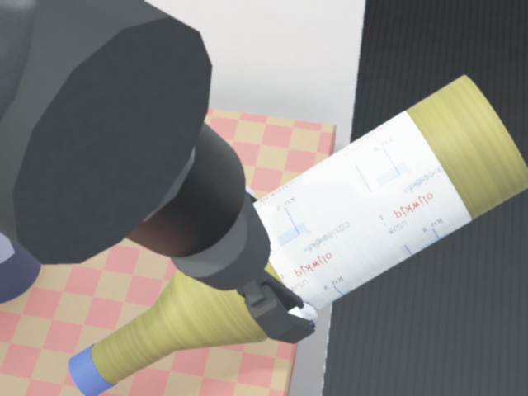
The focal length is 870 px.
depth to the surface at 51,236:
26.5 cm
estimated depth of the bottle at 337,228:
49.3 cm
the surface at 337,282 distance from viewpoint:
50.6 cm
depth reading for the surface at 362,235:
49.2 cm
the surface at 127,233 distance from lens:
30.3 cm
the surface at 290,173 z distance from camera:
68.6 cm
